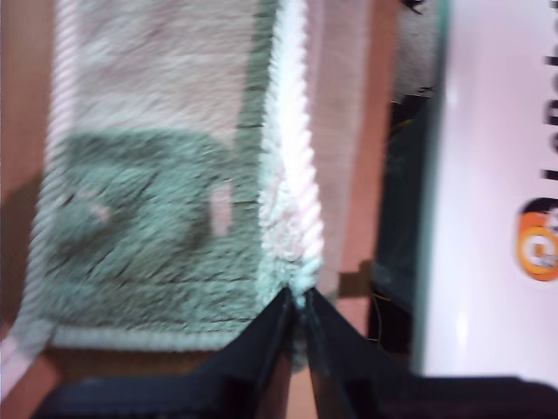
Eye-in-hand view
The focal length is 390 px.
**Question:** What's the camera depth reading for the point at (470, 118)? In m, please. No need to be exact. Leave out the unit.
**Answer:** 0.23

**Question:** how about the point at (492, 67), is it farther than 0.1 m from the camera
True or false?
**Answer:** True.

**Question:** i need the depth for the point at (41, 298)
In m, please. No need to be exact. Leave out the unit.
**Answer:** 0.21

**Question:** Checking: how far is the point at (492, 67) from the point at (41, 298)? In m, please. No need to be exact. Leave out the unit.
**Answer:** 0.29

